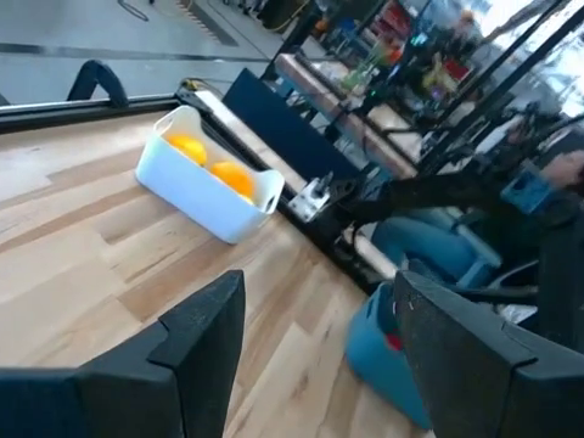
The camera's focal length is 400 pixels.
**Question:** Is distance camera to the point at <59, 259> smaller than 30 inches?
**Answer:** Yes

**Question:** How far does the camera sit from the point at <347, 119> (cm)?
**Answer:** ~169.1 centimetres

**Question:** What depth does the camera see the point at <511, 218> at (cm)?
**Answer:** ~44.0 centimetres

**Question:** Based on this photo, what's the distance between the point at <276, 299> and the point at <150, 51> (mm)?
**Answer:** ~2898 millimetres

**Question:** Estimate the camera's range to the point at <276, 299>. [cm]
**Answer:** ~55.9 centimetres

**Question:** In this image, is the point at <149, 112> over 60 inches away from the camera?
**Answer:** No

